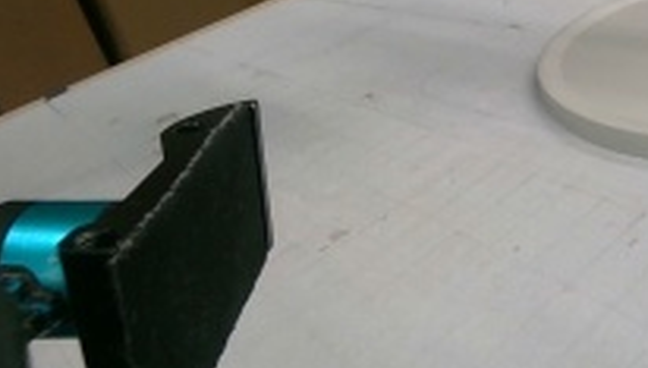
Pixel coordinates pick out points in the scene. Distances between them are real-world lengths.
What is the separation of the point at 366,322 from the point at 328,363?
20mm

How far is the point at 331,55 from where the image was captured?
51.9 cm

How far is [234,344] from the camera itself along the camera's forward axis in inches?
10.76

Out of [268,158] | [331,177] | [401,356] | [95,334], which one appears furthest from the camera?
[268,158]

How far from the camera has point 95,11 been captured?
2.049m

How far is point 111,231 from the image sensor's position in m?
0.074

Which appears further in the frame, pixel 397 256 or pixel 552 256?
pixel 397 256

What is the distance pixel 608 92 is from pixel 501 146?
59 mm

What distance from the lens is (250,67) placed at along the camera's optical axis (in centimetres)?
55.1

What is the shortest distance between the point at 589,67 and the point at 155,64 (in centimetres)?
41.1

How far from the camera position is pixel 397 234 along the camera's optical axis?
296mm

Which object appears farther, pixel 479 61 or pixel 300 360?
pixel 479 61

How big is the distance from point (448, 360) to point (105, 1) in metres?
1.958

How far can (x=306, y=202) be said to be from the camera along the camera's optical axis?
344mm

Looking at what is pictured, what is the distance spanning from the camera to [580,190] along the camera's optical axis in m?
0.278

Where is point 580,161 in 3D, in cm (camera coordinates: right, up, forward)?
(11.5, 0.9, 29.5)

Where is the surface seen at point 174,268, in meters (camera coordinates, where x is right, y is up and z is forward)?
(-0.016, -0.009, 0.081)

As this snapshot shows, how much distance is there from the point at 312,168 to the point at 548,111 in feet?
0.422

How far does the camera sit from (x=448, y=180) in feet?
1.046

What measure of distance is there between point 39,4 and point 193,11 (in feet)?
1.318

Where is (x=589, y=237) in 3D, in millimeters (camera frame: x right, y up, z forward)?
(101, -21, 251)

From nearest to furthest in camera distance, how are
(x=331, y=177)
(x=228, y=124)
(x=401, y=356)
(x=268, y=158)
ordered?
1. (x=228, y=124)
2. (x=401, y=356)
3. (x=331, y=177)
4. (x=268, y=158)

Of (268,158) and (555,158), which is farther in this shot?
(268,158)
